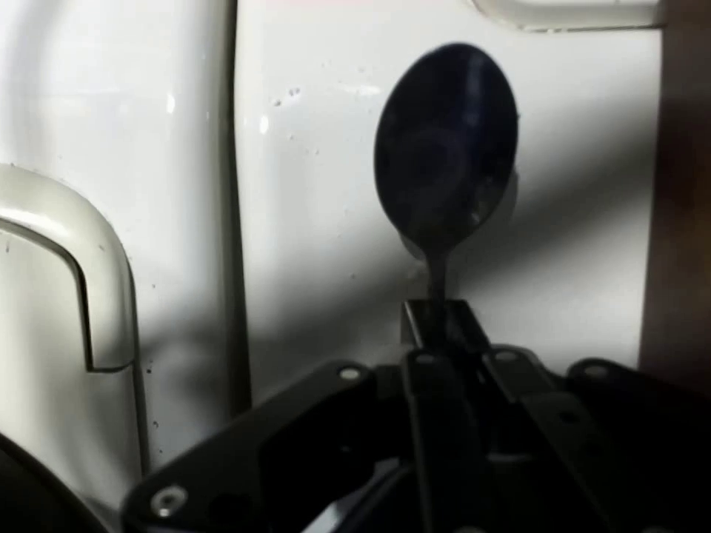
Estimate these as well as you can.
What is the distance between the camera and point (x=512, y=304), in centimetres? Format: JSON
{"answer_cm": 18.9}
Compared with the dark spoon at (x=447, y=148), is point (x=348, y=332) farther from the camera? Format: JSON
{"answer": true}
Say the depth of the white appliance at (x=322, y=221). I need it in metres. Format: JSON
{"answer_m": 0.181}
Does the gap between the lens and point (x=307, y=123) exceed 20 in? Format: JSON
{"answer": false}
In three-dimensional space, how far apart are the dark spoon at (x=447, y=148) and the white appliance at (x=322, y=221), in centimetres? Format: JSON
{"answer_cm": 5.4}
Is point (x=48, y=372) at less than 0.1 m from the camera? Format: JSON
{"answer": false}
